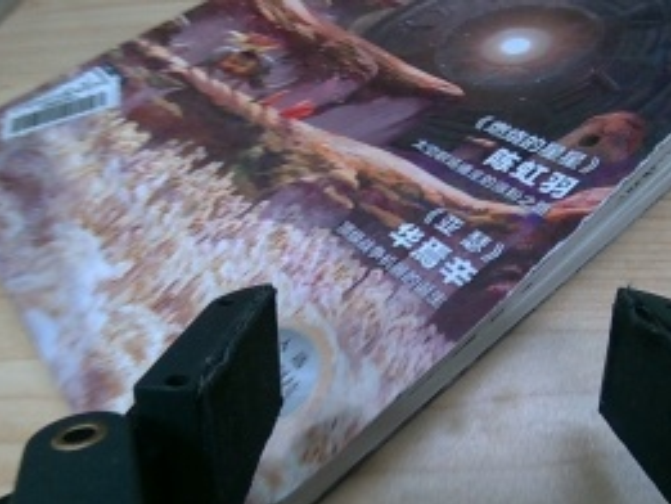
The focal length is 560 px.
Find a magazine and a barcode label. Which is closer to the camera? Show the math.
Magazine: pixel (381, 155), depth: about 15.2 cm
Barcode label: pixel (91, 93), depth: about 19.2 cm
Depths: 15.2 < 19.2
Closer to the camera: magazine
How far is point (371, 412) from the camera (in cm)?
10.9
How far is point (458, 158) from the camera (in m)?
0.146
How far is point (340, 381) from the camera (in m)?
0.115
